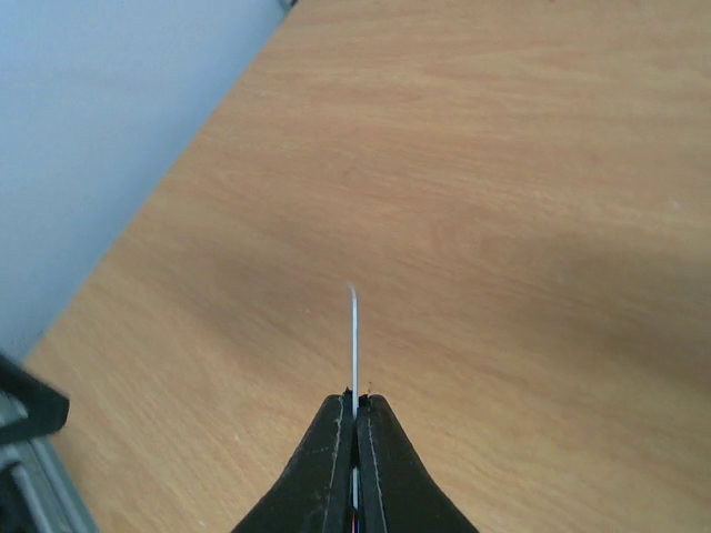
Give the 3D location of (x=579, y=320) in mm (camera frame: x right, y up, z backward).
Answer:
(136, -34, -260)

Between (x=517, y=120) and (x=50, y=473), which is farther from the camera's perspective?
(x=50, y=473)

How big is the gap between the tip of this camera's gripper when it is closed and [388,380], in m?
0.210

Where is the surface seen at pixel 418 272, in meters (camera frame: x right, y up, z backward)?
(0.050, -0.007, -0.331)

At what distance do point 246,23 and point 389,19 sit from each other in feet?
0.941

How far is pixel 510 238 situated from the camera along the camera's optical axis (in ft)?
1.013

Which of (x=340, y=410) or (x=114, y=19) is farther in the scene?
(x=114, y=19)

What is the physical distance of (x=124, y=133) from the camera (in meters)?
0.617

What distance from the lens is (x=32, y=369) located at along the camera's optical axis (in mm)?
518

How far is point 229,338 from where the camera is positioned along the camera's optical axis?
1.276 feet

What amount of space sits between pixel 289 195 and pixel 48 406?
0.302 m

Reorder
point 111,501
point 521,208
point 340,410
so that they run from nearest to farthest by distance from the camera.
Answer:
point 340,410
point 521,208
point 111,501

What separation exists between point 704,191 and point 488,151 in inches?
5.82

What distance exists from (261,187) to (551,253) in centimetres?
31.1

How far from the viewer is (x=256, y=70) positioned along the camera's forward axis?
636mm

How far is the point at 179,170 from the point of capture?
1.950ft

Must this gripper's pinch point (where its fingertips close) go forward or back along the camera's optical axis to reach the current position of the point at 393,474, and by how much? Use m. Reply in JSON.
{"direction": "back", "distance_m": 0.034}

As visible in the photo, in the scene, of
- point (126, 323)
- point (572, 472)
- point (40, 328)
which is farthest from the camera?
point (40, 328)

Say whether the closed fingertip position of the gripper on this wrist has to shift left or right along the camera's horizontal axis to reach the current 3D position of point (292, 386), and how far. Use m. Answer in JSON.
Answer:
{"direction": "left", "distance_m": 0.046}

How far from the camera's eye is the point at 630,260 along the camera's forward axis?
0.263m

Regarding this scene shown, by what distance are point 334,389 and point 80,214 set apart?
49.6 centimetres

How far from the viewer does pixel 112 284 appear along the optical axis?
52.7cm

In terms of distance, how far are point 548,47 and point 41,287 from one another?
67.8 cm

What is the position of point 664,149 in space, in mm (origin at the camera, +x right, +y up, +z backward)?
(208, 76, -288)

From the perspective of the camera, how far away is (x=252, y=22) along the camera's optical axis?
0.708 metres

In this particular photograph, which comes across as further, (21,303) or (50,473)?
(21,303)

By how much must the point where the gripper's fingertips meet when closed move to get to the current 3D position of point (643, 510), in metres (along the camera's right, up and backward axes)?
(0.137, -0.083, -0.109)
